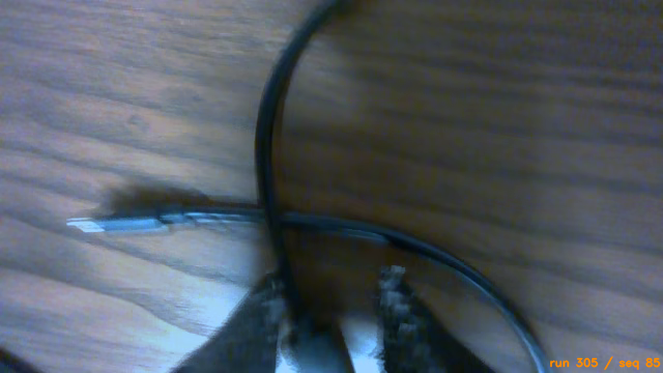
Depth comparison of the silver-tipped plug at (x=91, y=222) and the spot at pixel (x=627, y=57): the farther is the silver-tipped plug at (x=91, y=222).
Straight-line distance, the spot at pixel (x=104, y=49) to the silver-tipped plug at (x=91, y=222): six centimetres.
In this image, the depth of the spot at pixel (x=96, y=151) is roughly eleven centimetres.
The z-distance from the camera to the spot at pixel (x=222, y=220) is ten centimetres.
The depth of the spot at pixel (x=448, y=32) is nine centimetres.
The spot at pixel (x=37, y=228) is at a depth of eleven centimetres.
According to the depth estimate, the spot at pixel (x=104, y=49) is ten centimetres from the camera.
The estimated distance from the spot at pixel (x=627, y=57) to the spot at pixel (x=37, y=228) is eighteen centimetres.
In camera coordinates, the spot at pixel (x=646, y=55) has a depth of nine centimetres.
